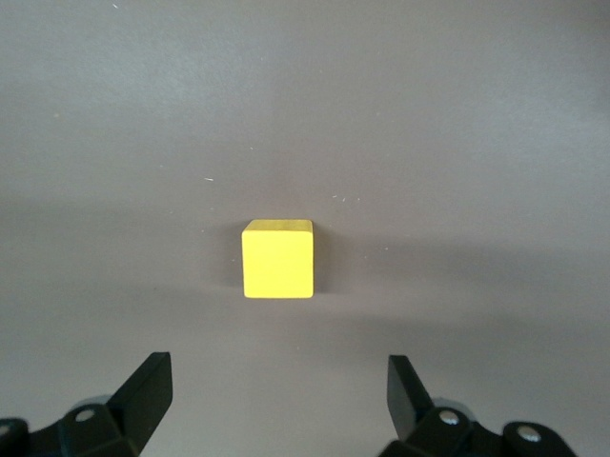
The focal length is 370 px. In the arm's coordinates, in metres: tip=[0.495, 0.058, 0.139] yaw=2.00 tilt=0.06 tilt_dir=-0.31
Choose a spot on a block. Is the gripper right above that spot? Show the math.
Block: at (276, 245)
Where the gripper would land: (295, 295)
Offset right in the picture ≈ -0.012 m
Offset up in the picture ≈ 0.035 m
Picture right, in the arm's axes = (cos(yaw), sin(yaw)) = (cos(2.00), sin(2.00)) = (-0.416, 0.909)
Picture up, in the arm's axes = (-sin(yaw), cos(yaw)) = (-0.909, -0.416)
Move = offset right × picture right + offset up × picture up = -0.012 × (-0.416, 0.909) + 0.035 × (-0.909, -0.416) = (-0.027, -0.025) m
New position = tip + move = (0.495, 0.058) + (-0.027, -0.025) = (0.468, 0.033) m
Distance to move = √((-0.027)² + (-0.025)²) = 0.037 m
Lined up (within 0.02 m)? 0.037 ≥ 0.02, so no
